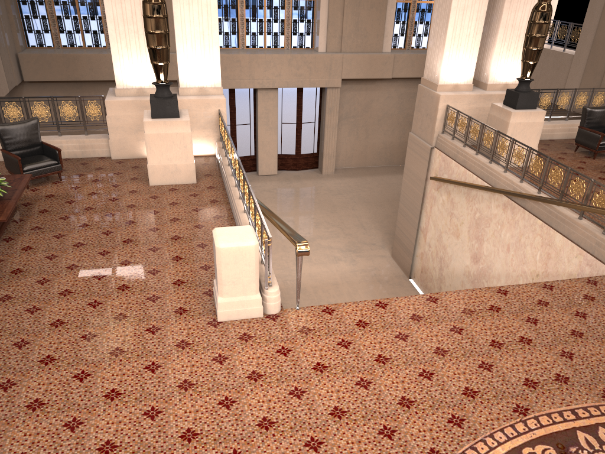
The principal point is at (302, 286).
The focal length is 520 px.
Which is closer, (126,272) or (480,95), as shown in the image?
(126,272)

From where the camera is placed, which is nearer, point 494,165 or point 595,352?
point 595,352

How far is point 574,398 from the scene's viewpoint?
14.0 feet

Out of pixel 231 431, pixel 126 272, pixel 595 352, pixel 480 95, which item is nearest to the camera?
pixel 231 431

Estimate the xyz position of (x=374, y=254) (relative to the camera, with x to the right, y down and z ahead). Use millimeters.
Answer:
(1735, -780, 12584)

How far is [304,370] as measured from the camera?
4.45 m

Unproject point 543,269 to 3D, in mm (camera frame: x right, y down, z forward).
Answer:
(3393, -238, 7318)

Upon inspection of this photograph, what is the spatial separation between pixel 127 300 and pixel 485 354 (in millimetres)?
3508

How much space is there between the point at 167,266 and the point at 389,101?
13288mm

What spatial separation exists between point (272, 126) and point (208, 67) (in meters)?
7.50

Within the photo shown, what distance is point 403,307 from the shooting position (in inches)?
209

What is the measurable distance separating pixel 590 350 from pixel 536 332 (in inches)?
18.8

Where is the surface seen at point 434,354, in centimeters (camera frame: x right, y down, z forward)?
(119, 61, 469)

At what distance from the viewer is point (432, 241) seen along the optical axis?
1051 centimetres

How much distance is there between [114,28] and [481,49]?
265 inches

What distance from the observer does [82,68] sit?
45.8 ft

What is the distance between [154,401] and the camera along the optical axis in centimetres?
409

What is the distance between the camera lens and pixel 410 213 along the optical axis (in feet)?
36.8

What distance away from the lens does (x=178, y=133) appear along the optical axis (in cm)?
760

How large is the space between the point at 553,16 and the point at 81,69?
1302 centimetres

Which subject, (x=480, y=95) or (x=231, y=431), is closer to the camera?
(x=231, y=431)

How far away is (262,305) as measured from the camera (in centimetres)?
503

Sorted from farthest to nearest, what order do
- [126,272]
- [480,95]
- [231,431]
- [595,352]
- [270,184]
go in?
[270,184] → [480,95] → [126,272] → [595,352] → [231,431]
